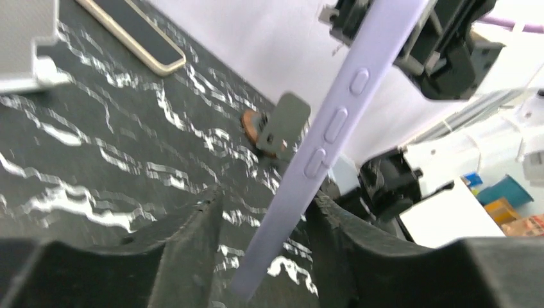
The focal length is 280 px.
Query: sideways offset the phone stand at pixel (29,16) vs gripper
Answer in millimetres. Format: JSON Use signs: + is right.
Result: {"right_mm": -160}
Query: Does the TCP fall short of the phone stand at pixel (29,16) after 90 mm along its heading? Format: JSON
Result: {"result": true}
